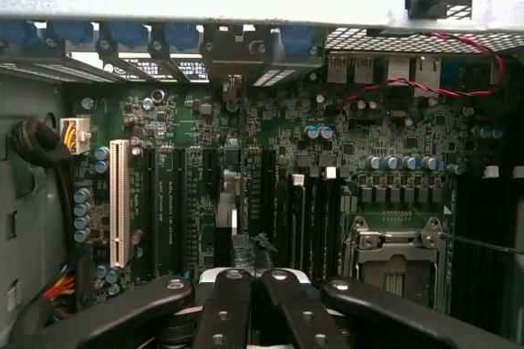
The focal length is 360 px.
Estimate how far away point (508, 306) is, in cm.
26.2
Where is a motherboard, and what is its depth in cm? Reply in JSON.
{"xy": [336, 173], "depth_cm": 23.8}
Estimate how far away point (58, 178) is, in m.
0.24
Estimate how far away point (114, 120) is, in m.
0.25
